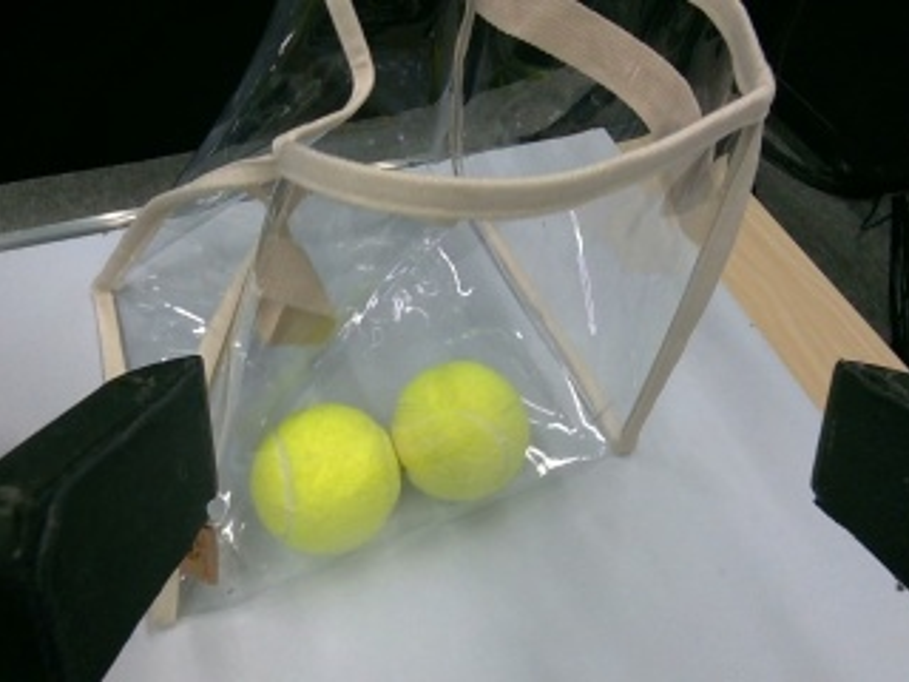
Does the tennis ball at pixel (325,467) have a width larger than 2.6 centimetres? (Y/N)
Y.

